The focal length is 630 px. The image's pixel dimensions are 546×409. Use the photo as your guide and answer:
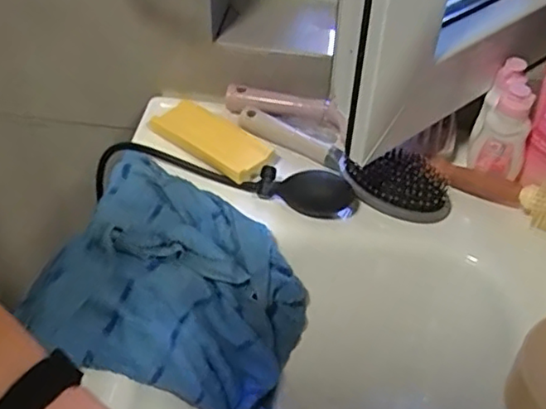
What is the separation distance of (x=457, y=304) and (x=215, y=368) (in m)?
0.23

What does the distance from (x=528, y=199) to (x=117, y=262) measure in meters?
0.38

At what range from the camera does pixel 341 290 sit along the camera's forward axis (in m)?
0.60

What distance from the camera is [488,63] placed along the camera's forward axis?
0.60 metres

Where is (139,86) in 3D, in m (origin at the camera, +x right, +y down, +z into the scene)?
(-0.147, -0.131, 0.714)

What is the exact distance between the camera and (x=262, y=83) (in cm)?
67.2

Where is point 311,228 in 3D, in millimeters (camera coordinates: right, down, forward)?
(39, 23, 605)

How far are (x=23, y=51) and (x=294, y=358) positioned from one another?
439mm

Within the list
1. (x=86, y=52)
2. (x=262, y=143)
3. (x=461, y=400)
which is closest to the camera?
(x=461, y=400)

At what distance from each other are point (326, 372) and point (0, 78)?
0.48 meters

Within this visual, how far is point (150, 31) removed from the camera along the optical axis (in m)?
0.67

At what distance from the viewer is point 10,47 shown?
70.1cm

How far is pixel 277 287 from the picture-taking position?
22.76 inches

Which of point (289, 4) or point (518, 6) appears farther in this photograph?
point (289, 4)

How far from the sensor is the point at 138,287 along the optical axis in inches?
20.22

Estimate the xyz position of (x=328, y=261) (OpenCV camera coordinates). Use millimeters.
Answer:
(54, 55, 602)

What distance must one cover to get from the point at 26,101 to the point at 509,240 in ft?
1.79

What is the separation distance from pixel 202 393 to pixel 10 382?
0.24m

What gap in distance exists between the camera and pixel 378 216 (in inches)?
23.68

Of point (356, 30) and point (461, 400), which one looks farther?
point (461, 400)

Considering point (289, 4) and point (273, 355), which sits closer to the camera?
point (273, 355)

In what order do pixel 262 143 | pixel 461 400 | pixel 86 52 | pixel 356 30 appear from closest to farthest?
pixel 356 30, pixel 461 400, pixel 262 143, pixel 86 52

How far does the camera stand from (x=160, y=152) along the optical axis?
2.070ft
